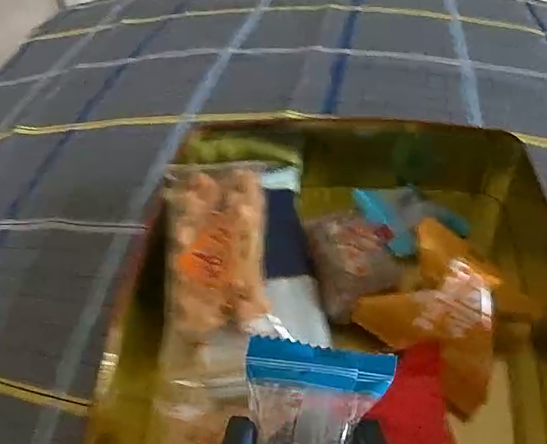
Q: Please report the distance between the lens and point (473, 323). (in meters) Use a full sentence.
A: From where the picture was taken, point (473, 323) is about 0.166 m away.
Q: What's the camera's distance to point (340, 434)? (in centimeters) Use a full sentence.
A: Seen from the camera, point (340, 434) lies at a depth of 10.2 cm.
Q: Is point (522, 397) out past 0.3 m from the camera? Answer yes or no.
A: no
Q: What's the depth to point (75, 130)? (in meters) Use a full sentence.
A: Looking through the camera, point (75, 130) is about 0.369 m away.
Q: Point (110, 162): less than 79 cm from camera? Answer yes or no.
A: yes
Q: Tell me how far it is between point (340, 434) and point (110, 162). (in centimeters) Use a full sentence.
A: The 3D distance between point (340, 434) and point (110, 162) comes to 28.1 cm.
